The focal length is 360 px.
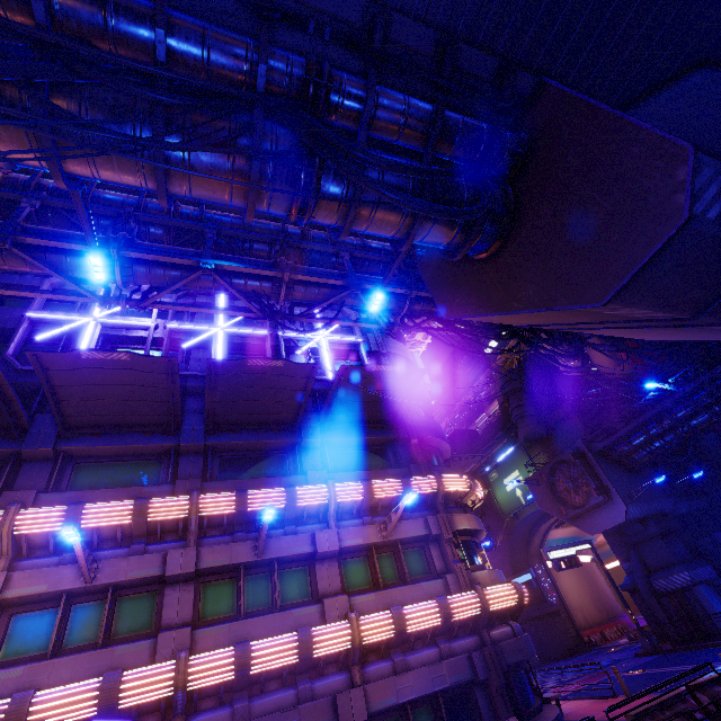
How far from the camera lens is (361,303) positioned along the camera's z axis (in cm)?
1427

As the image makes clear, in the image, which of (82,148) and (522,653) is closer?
(82,148)

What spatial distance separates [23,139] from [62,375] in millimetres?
8726

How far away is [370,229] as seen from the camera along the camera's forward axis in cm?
809

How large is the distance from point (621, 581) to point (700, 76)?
9043 centimetres

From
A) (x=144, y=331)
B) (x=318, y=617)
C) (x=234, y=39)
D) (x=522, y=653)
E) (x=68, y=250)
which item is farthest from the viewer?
(x=144, y=331)

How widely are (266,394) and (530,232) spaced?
11.1 meters

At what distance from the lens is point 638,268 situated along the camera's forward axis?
19.6ft

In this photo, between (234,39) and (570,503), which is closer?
(234,39)

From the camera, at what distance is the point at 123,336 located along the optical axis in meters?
17.3

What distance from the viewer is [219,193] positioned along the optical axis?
22.2 ft

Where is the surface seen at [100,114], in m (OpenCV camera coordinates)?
(-4.03, -3.82, 5.60)

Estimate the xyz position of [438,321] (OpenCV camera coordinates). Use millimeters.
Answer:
(3270, -1623, 15055)

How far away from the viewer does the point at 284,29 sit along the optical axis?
658 cm

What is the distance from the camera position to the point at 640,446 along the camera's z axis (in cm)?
2683

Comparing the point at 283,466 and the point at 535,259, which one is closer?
the point at 535,259

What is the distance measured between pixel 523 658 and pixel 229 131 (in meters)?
18.7

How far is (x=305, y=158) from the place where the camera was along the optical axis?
667cm

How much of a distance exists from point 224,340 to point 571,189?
15988 millimetres

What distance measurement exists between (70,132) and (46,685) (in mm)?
13020

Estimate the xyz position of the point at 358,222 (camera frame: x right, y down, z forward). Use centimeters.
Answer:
(-4, -299, 782)

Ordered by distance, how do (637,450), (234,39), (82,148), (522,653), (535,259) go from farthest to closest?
(637,450) > (522,653) > (535,259) > (234,39) > (82,148)

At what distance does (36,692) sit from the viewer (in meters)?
8.98
